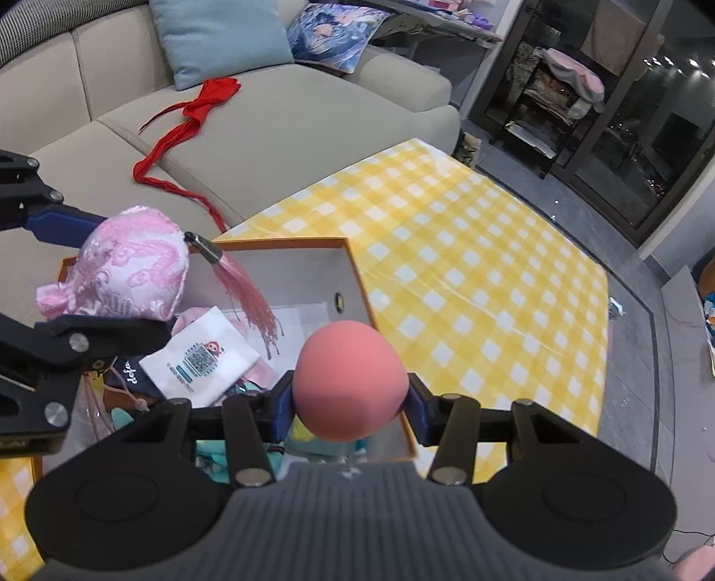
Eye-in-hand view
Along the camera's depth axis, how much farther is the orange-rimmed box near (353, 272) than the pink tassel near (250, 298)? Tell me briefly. Roughly 14.4 cm farther from the camera.
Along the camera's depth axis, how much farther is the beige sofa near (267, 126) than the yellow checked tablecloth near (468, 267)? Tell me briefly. Roughly 9.0 cm farther from the camera.
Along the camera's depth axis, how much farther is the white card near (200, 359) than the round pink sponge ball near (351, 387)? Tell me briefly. Roughly 15.2 cm farther from the camera.
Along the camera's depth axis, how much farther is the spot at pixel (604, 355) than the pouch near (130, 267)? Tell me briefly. Roughly 37.7 cm farther from the camera.
